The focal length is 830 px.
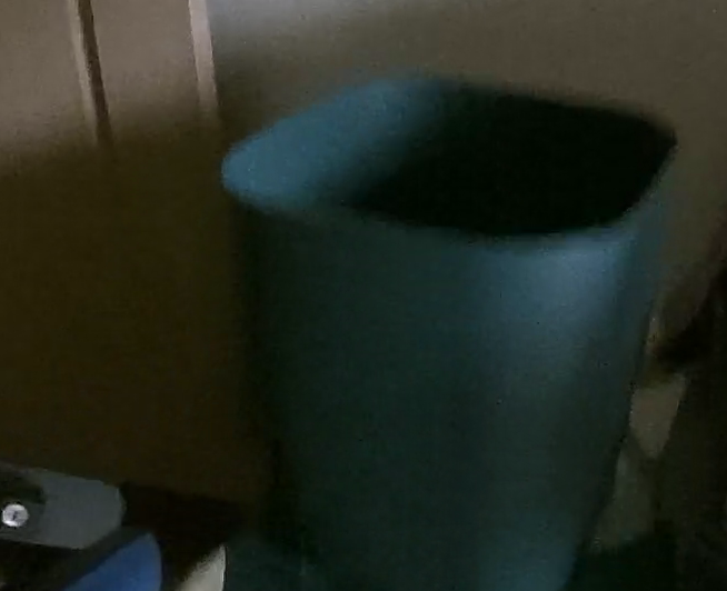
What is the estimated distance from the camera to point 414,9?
761 mm

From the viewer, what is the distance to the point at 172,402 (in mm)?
1067

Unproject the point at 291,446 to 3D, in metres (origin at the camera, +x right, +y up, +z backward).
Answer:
(-0.043, -0.089, -0.482)

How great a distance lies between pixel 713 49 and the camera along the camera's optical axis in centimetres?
63.6

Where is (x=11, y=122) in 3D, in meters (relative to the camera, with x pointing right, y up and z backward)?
(-0.419, 0.207, -0.895)

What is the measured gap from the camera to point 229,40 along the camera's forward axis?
0.879 metres

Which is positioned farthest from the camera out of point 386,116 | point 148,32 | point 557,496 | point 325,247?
point 148,32

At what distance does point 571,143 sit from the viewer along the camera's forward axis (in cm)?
51.6

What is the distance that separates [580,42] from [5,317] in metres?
0.824

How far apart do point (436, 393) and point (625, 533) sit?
25.6 centimetres

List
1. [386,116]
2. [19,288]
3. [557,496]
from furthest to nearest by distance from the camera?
[19,288], [386,116], [557,496]

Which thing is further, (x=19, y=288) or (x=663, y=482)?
(x=19, y=288)

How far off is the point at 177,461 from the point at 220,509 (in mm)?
92

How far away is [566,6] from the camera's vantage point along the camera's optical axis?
2.252 ft

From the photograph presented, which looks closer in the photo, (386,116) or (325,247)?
(325,247)

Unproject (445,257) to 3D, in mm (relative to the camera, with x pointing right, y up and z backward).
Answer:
(34, 16, -341)

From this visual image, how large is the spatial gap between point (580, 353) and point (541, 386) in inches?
0.92

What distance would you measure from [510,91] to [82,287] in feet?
2.192

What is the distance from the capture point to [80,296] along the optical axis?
1009 millimetres

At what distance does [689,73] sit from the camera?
2.159 ft

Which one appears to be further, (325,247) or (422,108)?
(422,108)

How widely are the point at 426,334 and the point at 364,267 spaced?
42 millimetres

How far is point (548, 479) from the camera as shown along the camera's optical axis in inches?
16.17
